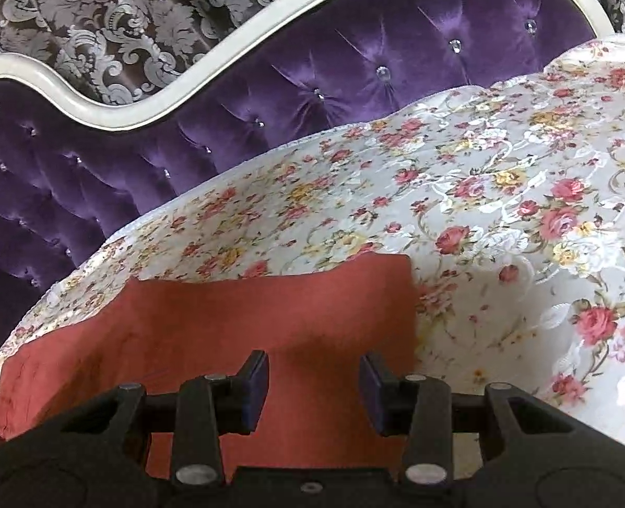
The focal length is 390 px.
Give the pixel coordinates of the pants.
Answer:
(257, 326)

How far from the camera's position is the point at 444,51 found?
40.0 cm

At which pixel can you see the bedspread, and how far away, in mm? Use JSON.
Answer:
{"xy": [518, 190], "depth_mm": 240}

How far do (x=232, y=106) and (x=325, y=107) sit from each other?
13.2 cm

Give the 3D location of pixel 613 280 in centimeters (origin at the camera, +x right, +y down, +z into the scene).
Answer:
(15.6, 1.1, 15.8)

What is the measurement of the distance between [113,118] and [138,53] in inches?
4.93

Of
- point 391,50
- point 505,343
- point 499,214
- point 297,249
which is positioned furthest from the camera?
point 391,50

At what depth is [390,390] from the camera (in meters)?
0.10

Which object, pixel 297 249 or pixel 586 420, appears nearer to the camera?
pixel 586 420

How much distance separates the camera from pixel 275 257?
32.6cm

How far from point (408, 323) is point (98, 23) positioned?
698 mm

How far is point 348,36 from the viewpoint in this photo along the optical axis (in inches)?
16.41

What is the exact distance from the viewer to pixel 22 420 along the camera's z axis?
335 mm

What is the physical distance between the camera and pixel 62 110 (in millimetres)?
590

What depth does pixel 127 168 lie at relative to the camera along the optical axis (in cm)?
61.3

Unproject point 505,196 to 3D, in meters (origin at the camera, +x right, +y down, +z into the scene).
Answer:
(0.132, -0.041, 0.242)

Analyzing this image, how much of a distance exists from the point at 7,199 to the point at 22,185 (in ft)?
0.17

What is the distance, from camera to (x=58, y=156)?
607 millimetres

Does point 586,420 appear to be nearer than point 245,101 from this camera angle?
Yes
